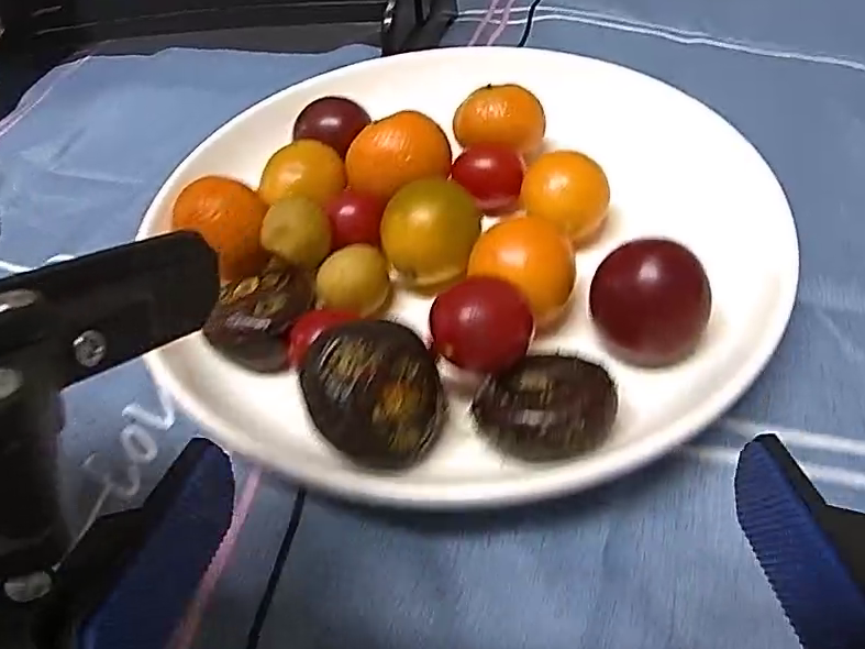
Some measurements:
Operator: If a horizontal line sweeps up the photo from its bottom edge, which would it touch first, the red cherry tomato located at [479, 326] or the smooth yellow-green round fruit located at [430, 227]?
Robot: The red cherry tomato.
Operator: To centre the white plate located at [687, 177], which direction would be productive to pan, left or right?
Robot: Right.
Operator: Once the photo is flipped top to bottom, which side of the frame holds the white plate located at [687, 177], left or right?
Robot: Right.
